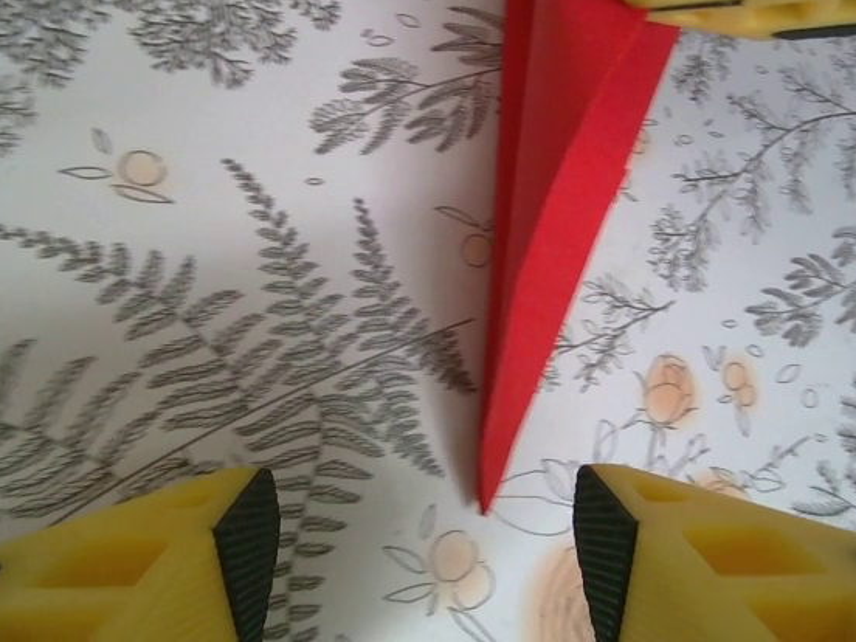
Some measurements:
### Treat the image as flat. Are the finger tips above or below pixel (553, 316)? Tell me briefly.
The finger tips appear below pixel (553, 316) in the image.

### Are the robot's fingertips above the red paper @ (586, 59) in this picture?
No.

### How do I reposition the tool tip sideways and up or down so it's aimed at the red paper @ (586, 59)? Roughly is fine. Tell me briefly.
3 centimeters to the right and 6 centimeters up, then it's aligned.

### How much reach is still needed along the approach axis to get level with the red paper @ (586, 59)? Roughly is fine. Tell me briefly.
Still 5 centimeters.

